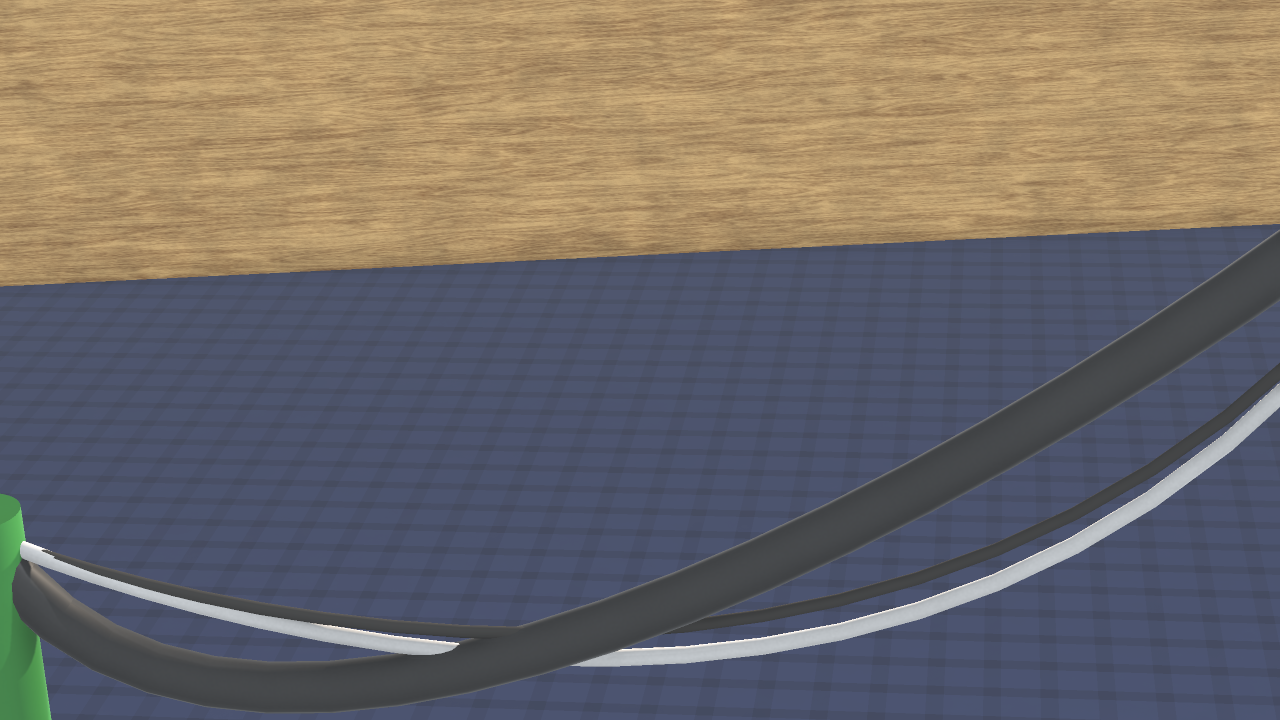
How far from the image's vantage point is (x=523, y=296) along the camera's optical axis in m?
3.566

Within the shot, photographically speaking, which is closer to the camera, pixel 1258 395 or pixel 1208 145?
pixel 1258 395

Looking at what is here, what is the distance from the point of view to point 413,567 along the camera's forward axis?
279.5cm

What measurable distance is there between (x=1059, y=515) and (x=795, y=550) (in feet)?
0.196

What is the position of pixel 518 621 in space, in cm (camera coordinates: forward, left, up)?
(266.9, 12.8, -27.5)

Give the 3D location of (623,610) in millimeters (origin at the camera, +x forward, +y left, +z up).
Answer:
(587, 4, -58)

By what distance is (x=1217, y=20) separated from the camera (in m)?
3.606

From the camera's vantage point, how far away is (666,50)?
141.44 inches

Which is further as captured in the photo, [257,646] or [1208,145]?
[1208,145]

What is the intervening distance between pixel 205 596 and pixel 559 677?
1.972 m

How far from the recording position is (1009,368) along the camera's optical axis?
10.680ft

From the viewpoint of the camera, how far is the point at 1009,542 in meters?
0.574

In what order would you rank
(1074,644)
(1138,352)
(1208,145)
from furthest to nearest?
1. (1208,145)
2. (1074,644)
3. (1138,352)

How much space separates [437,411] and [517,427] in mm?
119

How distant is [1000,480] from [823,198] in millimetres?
842

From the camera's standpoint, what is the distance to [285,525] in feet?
9.537

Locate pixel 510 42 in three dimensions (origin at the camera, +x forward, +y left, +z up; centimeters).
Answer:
(358.0, 18.2, 44.7)

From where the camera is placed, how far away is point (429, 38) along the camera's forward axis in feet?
11.724

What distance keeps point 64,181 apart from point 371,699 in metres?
3.143

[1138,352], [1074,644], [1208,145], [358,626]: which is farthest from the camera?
[1208,145]

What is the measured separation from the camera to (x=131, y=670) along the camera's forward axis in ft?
1.983

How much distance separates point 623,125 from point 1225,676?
1431 millimetres
